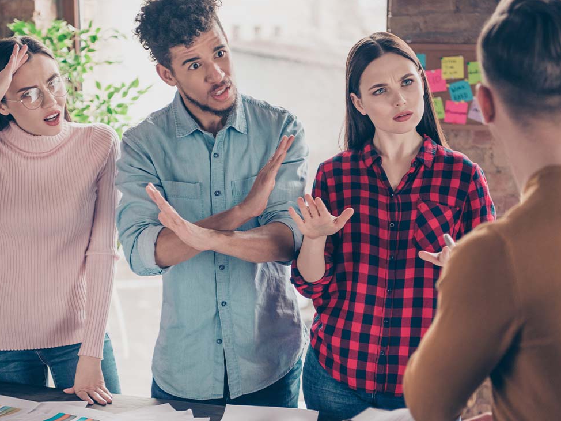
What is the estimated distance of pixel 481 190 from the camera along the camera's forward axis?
1.79m

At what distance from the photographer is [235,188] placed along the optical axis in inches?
75.6

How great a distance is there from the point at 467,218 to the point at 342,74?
2.02m

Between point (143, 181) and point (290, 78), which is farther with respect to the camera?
point (290, 78)

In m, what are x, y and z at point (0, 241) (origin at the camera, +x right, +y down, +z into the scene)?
(-0.77, 0.09, 1.99)

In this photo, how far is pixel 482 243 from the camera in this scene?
874mm

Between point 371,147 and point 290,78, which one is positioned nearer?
point 371,147

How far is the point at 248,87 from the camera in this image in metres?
3.81

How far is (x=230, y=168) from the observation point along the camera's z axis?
1.92 meters

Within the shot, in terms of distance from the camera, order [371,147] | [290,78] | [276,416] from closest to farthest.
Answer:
[276,416]
[371,147]
[290,78]

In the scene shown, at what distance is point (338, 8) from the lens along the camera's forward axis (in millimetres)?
3611

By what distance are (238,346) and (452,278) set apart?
107cm

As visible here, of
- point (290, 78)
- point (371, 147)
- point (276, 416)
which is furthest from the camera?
point (290, 78)

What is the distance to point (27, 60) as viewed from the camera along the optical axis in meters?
2.03

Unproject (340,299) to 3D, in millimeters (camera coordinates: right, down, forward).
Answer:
(149, 223, 1811)

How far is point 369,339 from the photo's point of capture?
175 cm

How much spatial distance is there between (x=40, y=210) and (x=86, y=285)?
239mm

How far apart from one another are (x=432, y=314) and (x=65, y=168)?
1064 mm

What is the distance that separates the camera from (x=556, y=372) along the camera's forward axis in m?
0.88

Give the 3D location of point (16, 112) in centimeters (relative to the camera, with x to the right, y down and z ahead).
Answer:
(-74, -28, 204)

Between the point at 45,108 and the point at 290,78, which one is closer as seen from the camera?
the point at 45,108

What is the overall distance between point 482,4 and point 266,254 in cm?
197

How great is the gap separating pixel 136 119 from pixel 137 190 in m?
2.07
